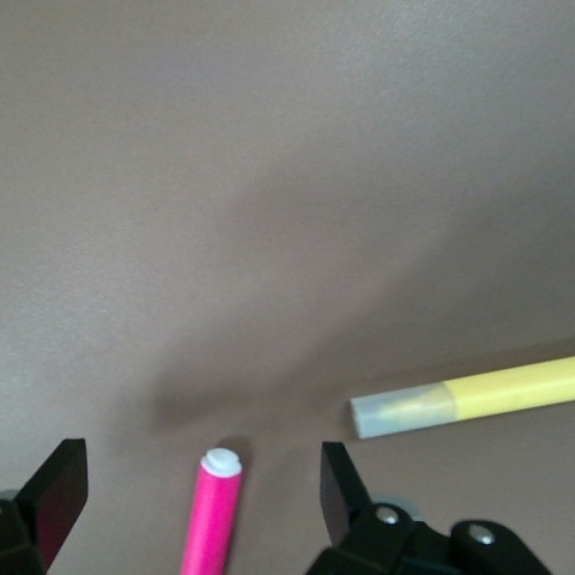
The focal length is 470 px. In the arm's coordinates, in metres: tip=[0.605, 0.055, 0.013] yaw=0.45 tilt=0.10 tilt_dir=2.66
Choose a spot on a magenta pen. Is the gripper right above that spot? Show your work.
Magenta pen: pixel (215, 514)
Where the gripper would land: (214, 437)
Offset right in the image ≈ 0.000 m
Offset up in the image ≈ -0.027 m
Image right, in the arm's axes = (cos(yaw), sin(yaw)) = (cos(0.45), sin(0.45)) = (0.900, 0.435)
Image up, in the arm's axes = (-sin(yaw), cos(yaw)) = (-0.435, 0.900)
Move = offset right · image right + offset up · image up = 0.000 · (0.900, 0.435) + (-0.027) · (-0.435, 0.900) = (0.012, -0.024) m
Target = tip + move = (0.605, 0.055) + (0.012, -0.024) = (0.617, 0.031) m
Distance to move = √(0.012² + (-0.024)²) = 0.027 m
Lined up (within 0.02 m)? 0.027 ≥ 0.02, so no
